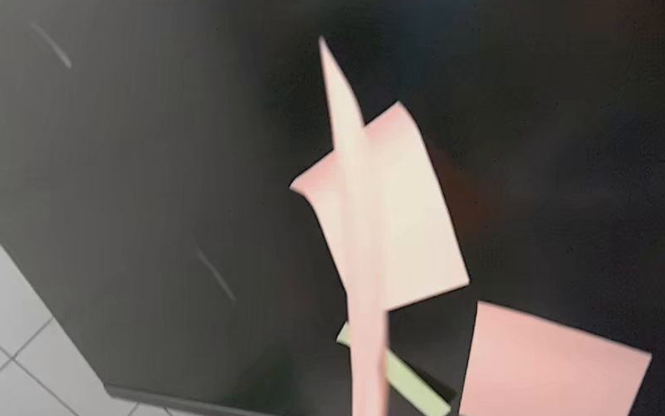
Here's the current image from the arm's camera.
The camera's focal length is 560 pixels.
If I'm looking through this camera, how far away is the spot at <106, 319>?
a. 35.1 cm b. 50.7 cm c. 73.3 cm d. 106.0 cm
b.
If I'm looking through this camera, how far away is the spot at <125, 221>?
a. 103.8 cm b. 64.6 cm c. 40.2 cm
c.
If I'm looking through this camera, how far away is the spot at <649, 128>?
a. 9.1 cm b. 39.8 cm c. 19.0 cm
c.
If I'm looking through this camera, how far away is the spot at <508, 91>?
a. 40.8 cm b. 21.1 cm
b.
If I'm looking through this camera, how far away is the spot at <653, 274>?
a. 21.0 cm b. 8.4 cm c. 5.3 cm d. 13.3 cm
a.
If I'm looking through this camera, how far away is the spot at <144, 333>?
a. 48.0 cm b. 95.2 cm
a.
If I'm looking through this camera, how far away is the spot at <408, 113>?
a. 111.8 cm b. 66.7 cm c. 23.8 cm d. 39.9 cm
c.
